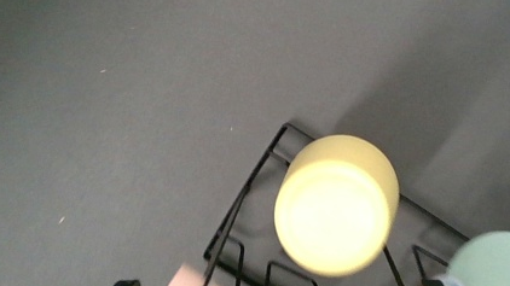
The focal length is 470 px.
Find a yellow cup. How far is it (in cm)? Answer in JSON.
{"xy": [337, 199], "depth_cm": 22.2}
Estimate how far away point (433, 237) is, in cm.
38.4
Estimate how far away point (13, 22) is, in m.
0.360
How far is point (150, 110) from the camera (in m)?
0.370
